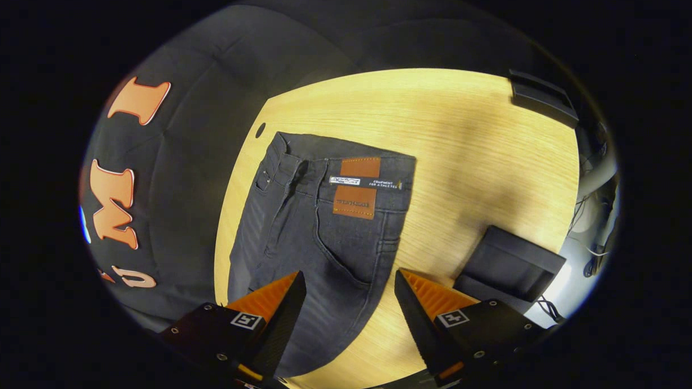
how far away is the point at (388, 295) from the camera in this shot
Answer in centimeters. 15
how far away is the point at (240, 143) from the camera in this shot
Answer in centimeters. 56
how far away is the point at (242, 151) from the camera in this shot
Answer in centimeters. 55
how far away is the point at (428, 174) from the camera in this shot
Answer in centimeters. 16
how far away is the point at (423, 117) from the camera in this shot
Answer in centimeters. 17
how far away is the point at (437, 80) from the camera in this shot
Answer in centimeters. 16
